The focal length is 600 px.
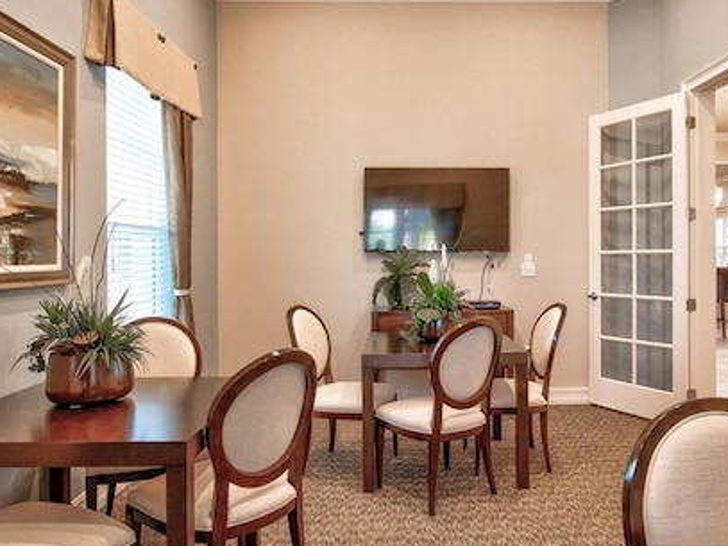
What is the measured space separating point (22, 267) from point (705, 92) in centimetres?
410

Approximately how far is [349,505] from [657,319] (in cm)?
262

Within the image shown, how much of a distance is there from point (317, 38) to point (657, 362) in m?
3.63

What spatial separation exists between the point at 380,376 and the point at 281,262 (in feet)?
4.24

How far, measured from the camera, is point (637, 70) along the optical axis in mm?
4481

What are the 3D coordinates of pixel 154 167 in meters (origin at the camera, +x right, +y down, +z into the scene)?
(-1.29, -0.66, 3.95)

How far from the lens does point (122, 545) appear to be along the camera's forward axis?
1805 mm

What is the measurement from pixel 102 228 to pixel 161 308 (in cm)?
91

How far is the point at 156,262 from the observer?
400 cm

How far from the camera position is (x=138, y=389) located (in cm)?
249

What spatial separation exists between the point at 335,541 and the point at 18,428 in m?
1.34

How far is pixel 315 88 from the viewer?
487cm

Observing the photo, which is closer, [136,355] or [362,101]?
[136,355]

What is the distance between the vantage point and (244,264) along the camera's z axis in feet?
16.3

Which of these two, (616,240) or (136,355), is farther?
(616,240)

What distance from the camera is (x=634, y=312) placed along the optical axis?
4317mm

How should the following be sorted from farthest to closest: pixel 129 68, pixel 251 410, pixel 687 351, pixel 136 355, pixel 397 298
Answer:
pixel 397 298 → pixel 687 351 → pixel 129 68 → pixel 136 355 → pixel 251 410

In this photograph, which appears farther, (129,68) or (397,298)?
(397,298)

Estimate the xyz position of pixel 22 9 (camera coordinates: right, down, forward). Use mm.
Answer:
(-1352, -1056, 2577)

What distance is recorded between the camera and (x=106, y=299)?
11.0 ft

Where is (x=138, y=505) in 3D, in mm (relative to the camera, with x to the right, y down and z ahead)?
(-709, 743, 2032)

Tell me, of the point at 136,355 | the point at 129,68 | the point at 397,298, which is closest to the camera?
the point at 136,355

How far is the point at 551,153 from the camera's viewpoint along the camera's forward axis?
15.5ft
